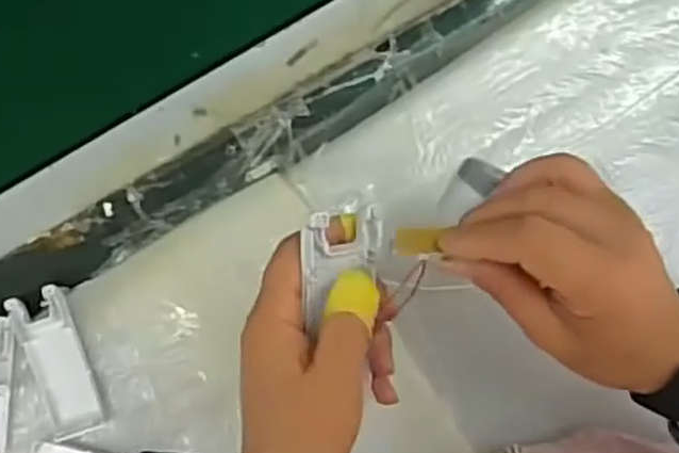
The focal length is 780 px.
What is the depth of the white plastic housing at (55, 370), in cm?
55.1
